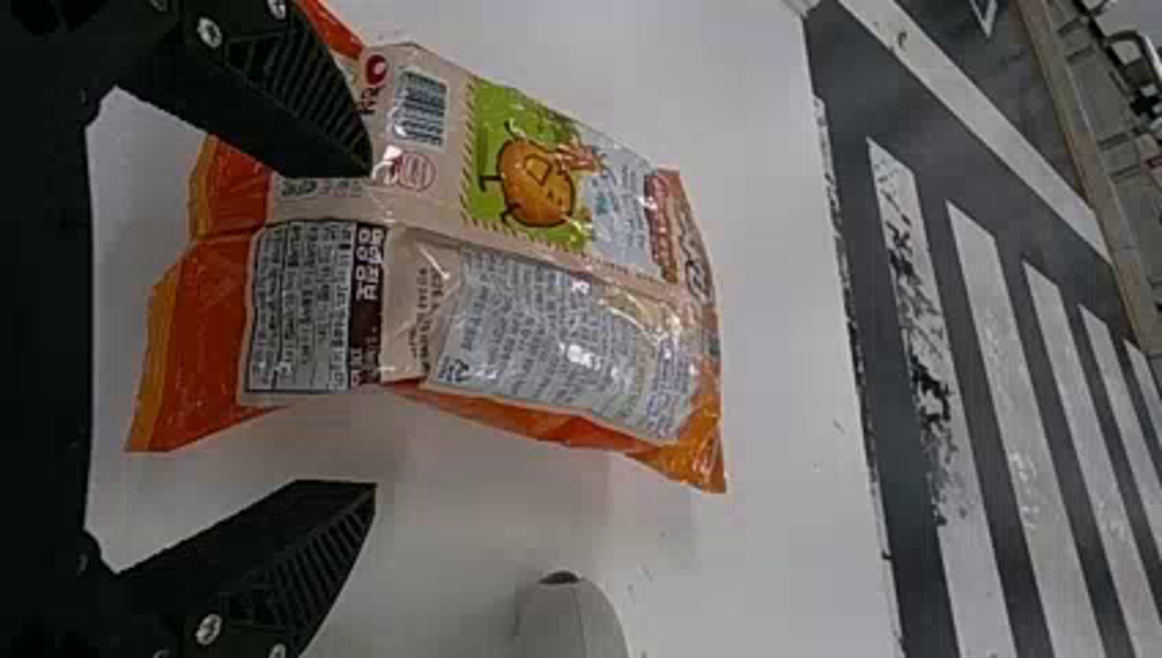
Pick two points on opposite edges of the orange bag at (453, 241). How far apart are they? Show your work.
Physical size ≈ 20.8 cm
Opposite edges: (189, 222), (706, 260)
Size in the image = √((706 - 189)² + (260 - 222)²) = 518 px
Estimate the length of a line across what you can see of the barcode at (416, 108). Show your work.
Physical size ≈ 1.6 cm
Opposite edges: (398, 108), (445, 108)
Size in the image = 445 - 398 = 47 px
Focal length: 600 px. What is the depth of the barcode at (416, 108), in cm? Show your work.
Depth = focal length · physical size / size in the image = 600 · 1.6 / 47 = 20.4 cm
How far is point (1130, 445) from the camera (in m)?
3.723
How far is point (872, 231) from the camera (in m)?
2.344
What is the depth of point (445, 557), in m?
0.233
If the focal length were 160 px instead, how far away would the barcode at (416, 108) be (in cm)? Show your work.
Depth = focal length · physical size / size in the image = 160 · 1.6 / 47 = 5.4 cm
